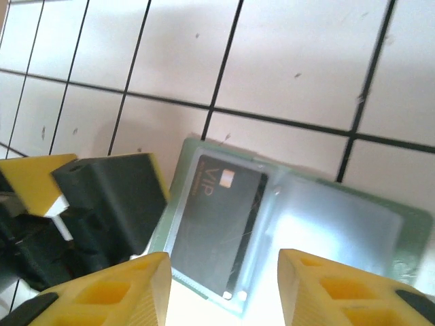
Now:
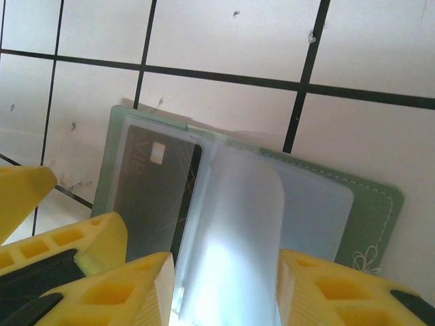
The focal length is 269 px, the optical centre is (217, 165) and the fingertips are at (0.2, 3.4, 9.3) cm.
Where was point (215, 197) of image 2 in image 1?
[277, 216]
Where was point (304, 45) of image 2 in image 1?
[353, 104]
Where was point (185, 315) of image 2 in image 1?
[245, 317]
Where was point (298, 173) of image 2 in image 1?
[350, 199]
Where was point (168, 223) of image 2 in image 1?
[234, 236]
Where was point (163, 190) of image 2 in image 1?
[230, 209]
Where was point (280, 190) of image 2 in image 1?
[335, 212]
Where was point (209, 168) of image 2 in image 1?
[272, 192]
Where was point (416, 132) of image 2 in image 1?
out of view
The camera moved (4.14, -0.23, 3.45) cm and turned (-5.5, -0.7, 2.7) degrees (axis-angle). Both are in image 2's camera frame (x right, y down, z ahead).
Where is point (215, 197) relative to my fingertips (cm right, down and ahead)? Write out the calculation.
In image 1: (277, 216)
Lens distortion: small
Corrected for the turn = (277, 216) rotated by (5.5, 0.7, -2.7) degrees = (281, 187)
Shift in x = 281 - 215 = 66 px
Pixels from centre = 281 - 217 = 64 px
Depth = (focal length × move right - pixels from centre × move ahead) / shift = (269 × 4.14 - 64 × 3.45) / 66 = (1113.66 - 220.8) / 66 = 892.86 / 66 = 13.5 cm
Right of the camera = (x - centre x) × depth / focal length = (215 - 217) × 13.5 / 269 = -0.1 cm
Down from the camera = (y - centre y) × depth / focal length = (197 - 165) × 13.5 / 269 = 1.6 cm
From the fingertips = (right, down, depth) - fingertips = (-0.1, 1.6, 13.5) - (0.2, 3.4, 9.3) = (-0.3, -1.8, 4.2) cm
Between the fingers? no
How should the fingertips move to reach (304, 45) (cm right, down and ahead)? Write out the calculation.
In image 1: (353, 104)
Lens distortion: small
Corrected for the turn = (353, 104) rotated by (5.5, 0.7, -2.7) degrees = (357, 69)
Shift in x = 357 - 304 = 53 px
Pixels from centre = 357 - 217 = 140 px
Depth = (focal length × move right - pixels from centre × move ahead) / shift = (269 × 4.14 - 140 × 3.45) / 53 = (1113.66 - 483) / 53 = 630.66 / 53 = 11.9 cm
Right of the camera = (x - centre x) × depth / focal length = (304 - 217) × 11.9 / 269 = 3.8 cm
Down from the camera = (y - centre y) × depth / focal length = (45 - 165) × 11.9 / 269 = -5.3 cm
From the fingertips = (right, down, depth) - fingertips = (3.8, -5.3, 11.9) - (0.2, 3.4, 9.3) = (3.6, -8.7, 2.6) cm
Between the fingers? no
